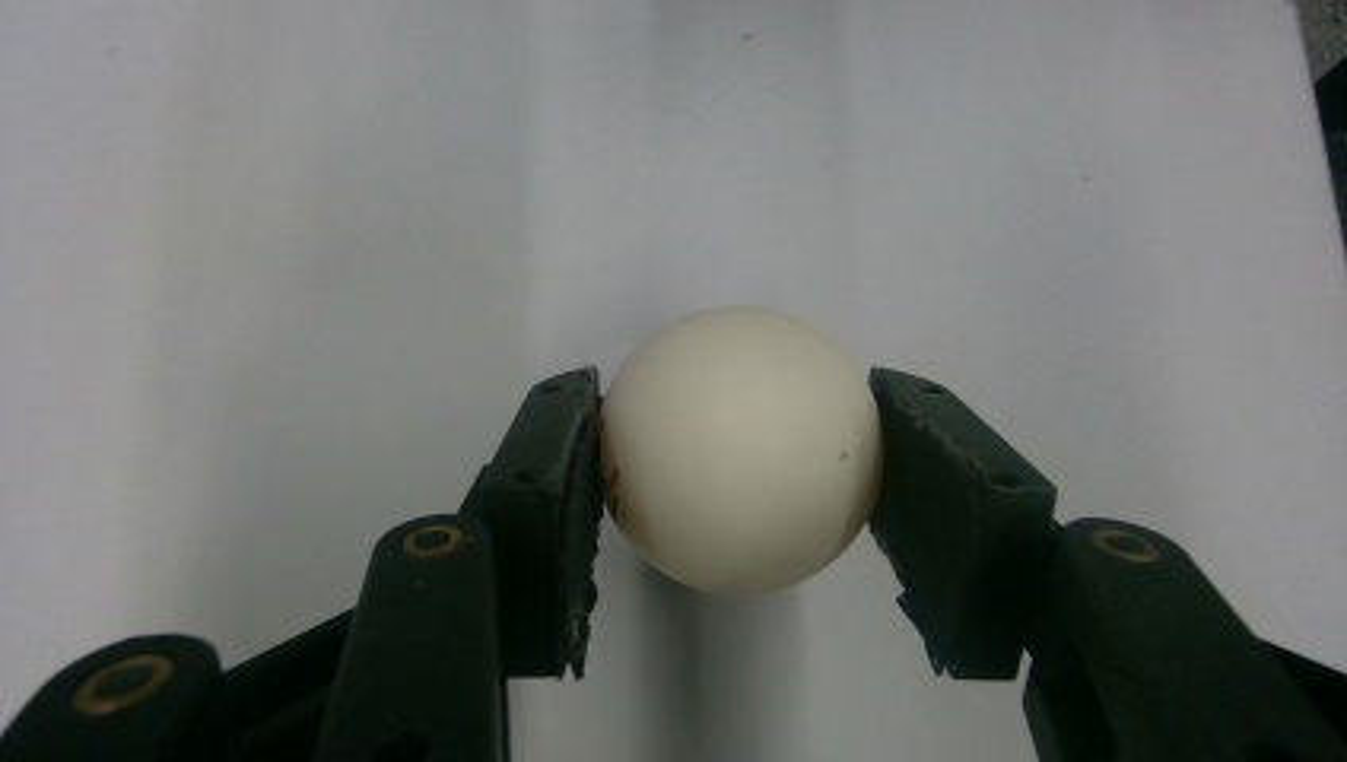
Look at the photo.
[request] Let me know whether the white ball exceeds 1 cm in width.
(1) Yes
(2) No
[reply] (1) Yes
[request] The white ball is how far from the camera?
(1) 7.6 cm
(2) 3.8 cm
[reply] (1) 7.6 cm
